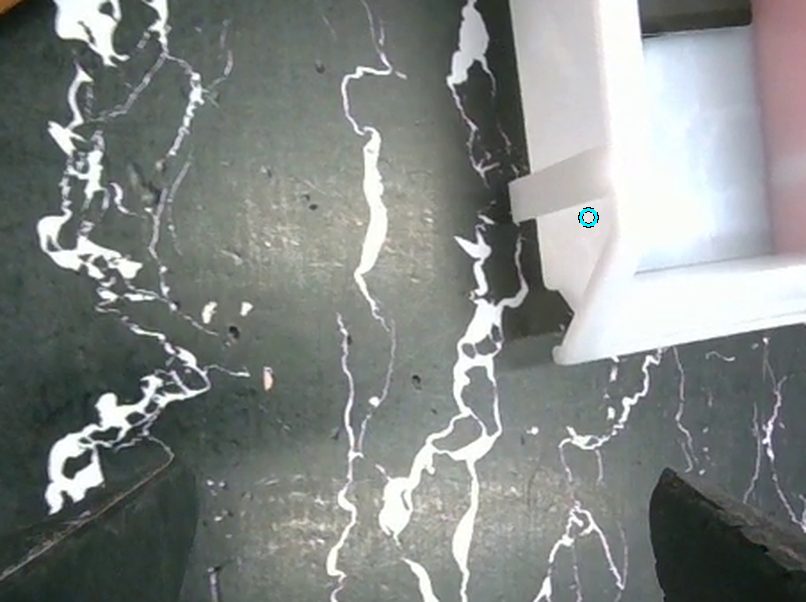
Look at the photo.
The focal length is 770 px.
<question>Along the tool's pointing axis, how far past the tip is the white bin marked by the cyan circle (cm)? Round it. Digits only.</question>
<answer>10</answer>
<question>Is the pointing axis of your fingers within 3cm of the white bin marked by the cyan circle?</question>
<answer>nope</answer>
